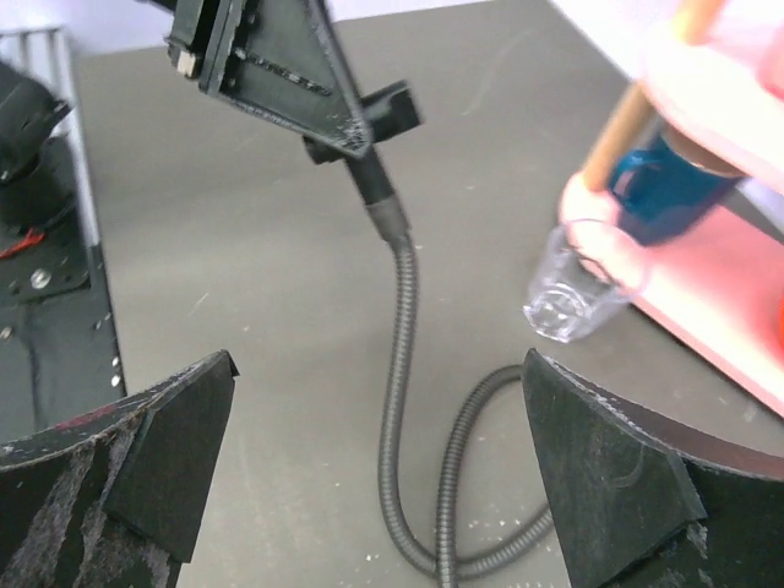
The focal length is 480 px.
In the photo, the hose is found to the right of the gripper.
